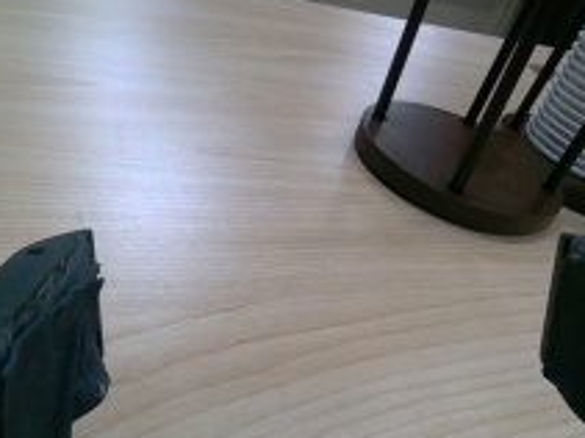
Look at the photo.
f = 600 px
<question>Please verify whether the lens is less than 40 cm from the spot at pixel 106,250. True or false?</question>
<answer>true</answer>
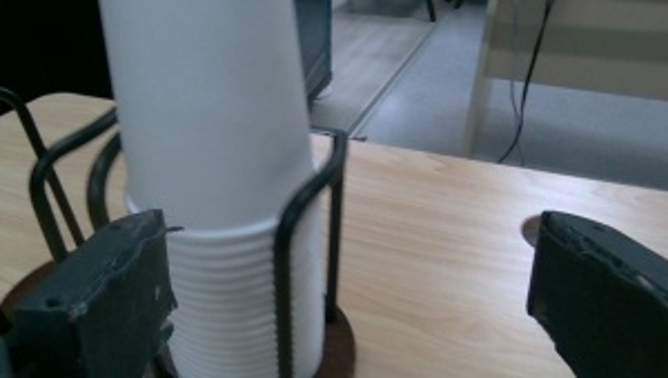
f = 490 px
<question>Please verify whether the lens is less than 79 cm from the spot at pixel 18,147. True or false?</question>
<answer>true</answer>
